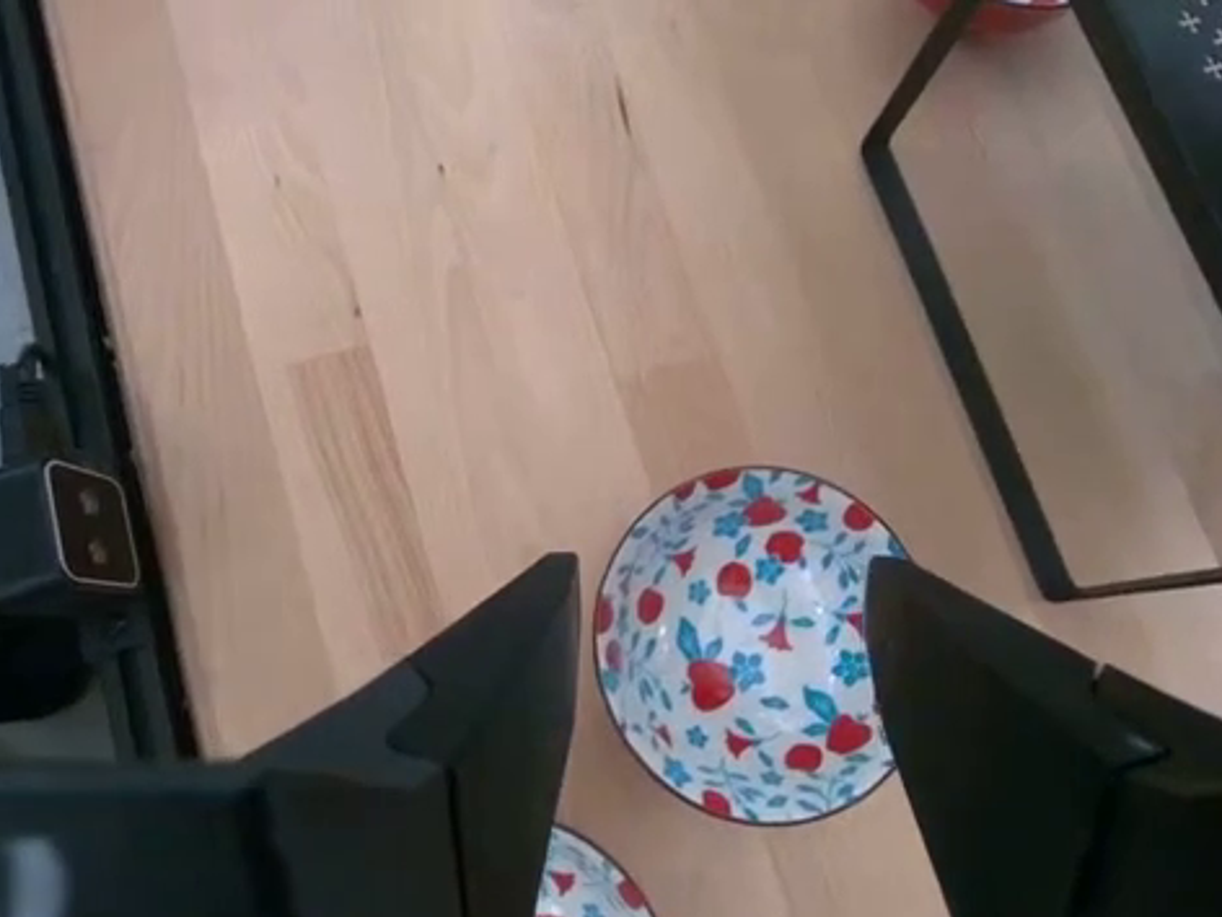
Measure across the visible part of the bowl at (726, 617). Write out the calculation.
Physical size ≈ 12.0 cm
Opposite edges: (736, 819), (753, 467)
Size in pixels = √((753 - 736)² + (819 - 467)²) = 352 px
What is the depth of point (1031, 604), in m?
0.36
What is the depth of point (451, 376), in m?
0.35
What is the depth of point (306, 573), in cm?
32.9
